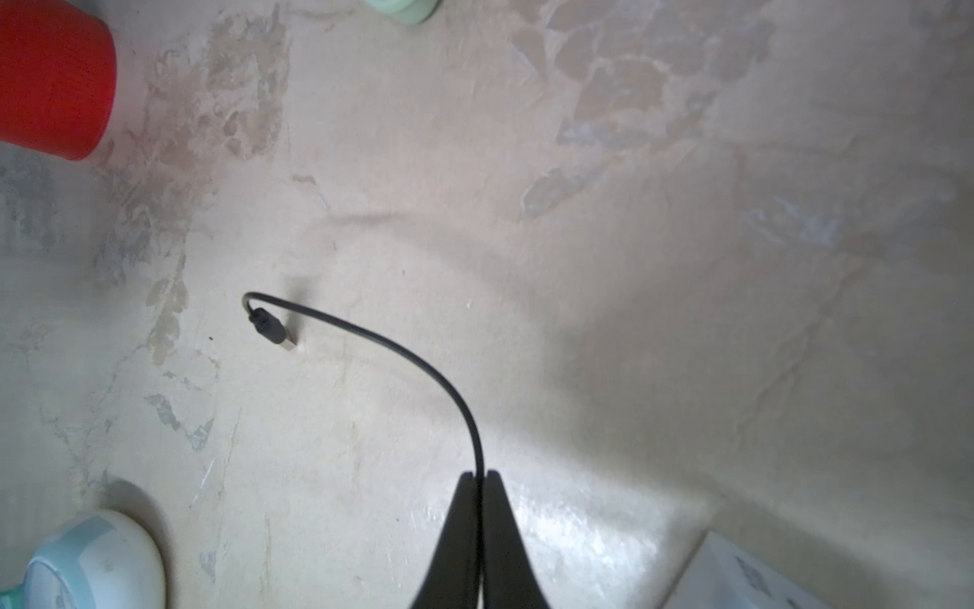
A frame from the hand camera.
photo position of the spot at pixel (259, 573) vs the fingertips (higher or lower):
lower
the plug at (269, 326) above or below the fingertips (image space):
above
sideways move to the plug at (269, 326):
110 millimeters left
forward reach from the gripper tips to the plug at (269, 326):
88 millimeters
